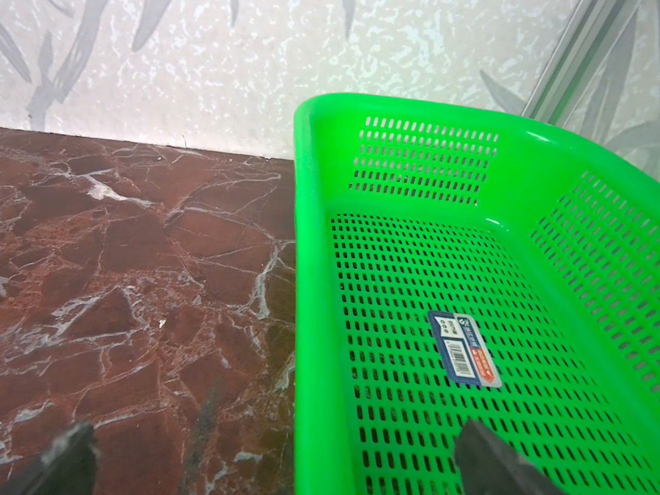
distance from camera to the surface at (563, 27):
42.7 cm
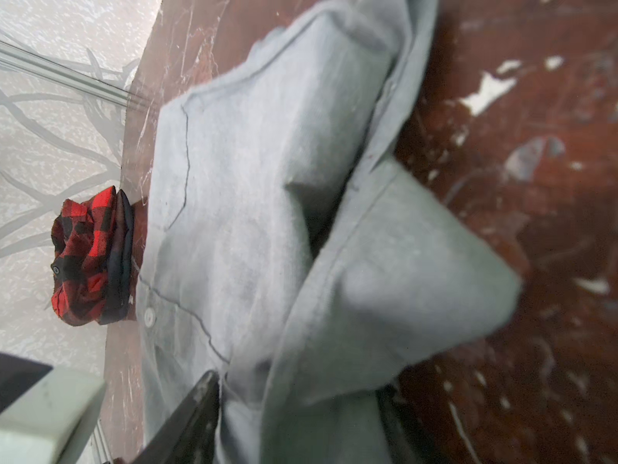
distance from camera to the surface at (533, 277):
7.2 cm
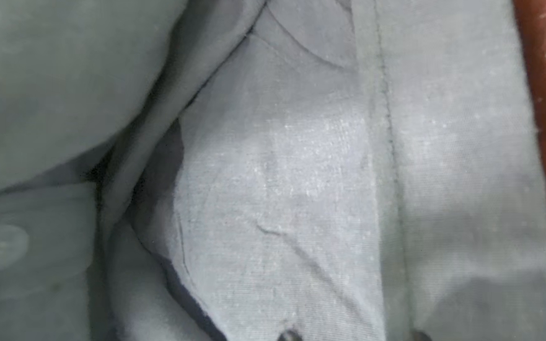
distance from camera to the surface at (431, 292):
9.7 cm
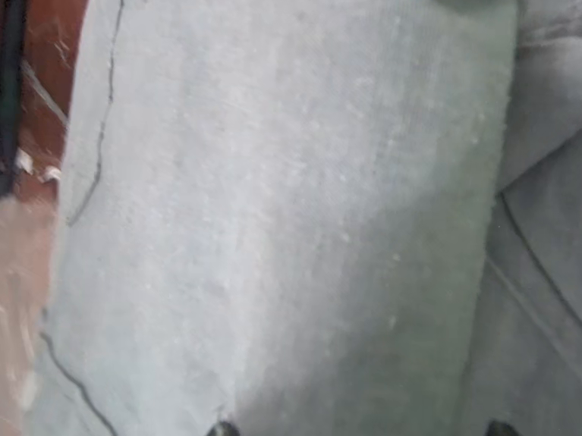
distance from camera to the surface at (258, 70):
11.2 cm
